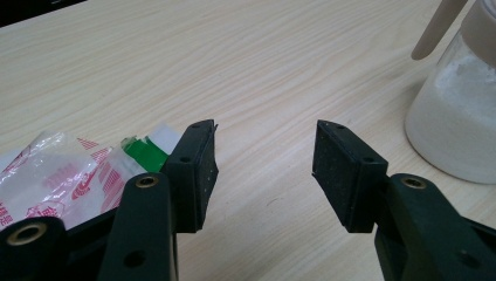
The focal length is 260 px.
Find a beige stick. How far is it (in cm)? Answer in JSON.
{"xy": [436, 28], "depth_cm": 18.4}
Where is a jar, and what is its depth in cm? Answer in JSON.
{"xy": [450, 117], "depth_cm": 14.7}
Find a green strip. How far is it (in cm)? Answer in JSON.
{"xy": [144, 153], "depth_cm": 12.6}
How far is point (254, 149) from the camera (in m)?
0.195
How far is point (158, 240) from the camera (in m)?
0.054
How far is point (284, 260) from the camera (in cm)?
14.8
